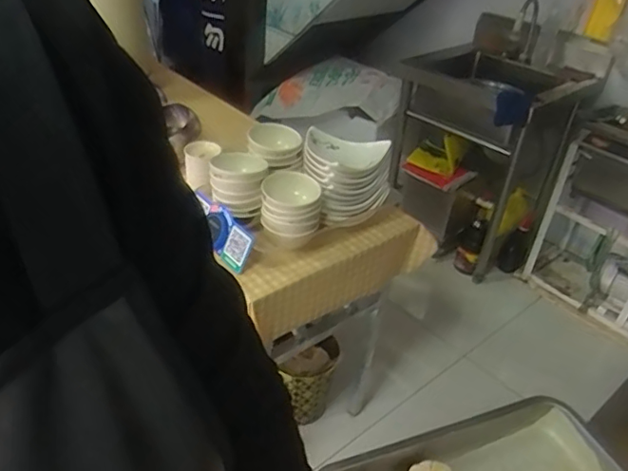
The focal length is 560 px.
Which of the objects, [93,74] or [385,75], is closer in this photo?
[93,74]

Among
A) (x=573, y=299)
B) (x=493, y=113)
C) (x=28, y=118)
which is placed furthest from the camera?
(x=573, y=299)

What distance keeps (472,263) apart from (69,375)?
87.73 inches

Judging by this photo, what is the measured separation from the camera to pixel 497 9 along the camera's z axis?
2465mm

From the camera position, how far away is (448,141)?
223.0 centimetres

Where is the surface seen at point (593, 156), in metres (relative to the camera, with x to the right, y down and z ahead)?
(1.041, -0.296, 2.104)

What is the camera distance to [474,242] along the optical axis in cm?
232.0

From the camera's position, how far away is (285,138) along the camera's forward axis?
129.2 centimetres

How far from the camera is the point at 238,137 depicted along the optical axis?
1277 mm

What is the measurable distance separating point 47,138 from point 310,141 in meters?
1.107

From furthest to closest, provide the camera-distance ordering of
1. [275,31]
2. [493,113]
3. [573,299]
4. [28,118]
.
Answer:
[275,31]
[573,299]
[493,113]
[28,118]

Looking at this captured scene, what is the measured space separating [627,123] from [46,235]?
2.213 metres

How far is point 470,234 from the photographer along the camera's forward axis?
2.349 m

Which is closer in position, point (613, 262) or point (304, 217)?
point (304, 217)

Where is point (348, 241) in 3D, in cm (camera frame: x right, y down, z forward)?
(7.6, 1.4, 126.1)

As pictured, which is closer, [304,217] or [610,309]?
[304,217]

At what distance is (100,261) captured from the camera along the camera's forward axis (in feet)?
0.666

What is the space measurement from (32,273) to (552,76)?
265.6 centimetres

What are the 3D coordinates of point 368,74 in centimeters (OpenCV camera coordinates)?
(23.6, -70.2, 245.9)

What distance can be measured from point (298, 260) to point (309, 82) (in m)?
1.663

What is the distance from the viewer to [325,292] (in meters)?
1.253

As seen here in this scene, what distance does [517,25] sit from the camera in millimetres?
2384

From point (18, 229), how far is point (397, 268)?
1.259m
